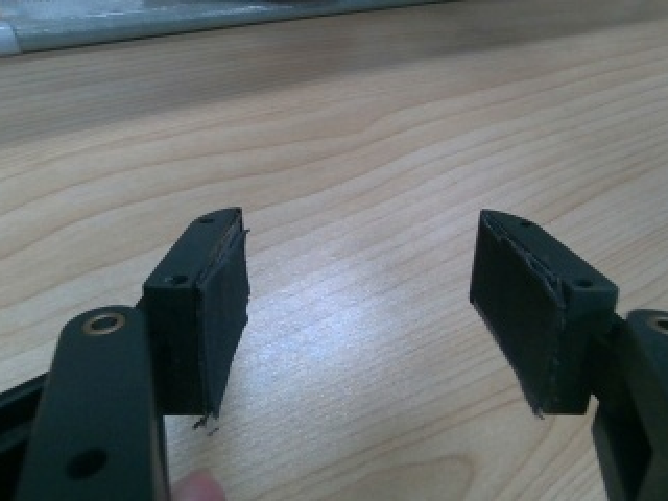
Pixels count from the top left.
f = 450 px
Question: Looking at this photo, what's the depth of point (84, 199)?
Answer: Around 14.4 cm

Question: What is the distance between the camera and point (270, 140)?
Answer: Around 17.6 cm

Question: closer to camera: point (90, 128) or point (255, 107)?
Answer: Point (90, 128)

Question: Is the separation between point (399, 274) and the camera under 9.5 cm? (Y/N)
Answer: N

Question: Tell me the distance between the camera and point (470, 170).
Answer: Around 19.3 cm

Question: From this vantage point, how far off is point (403, 113)?
Answer: Around 20.2 cm

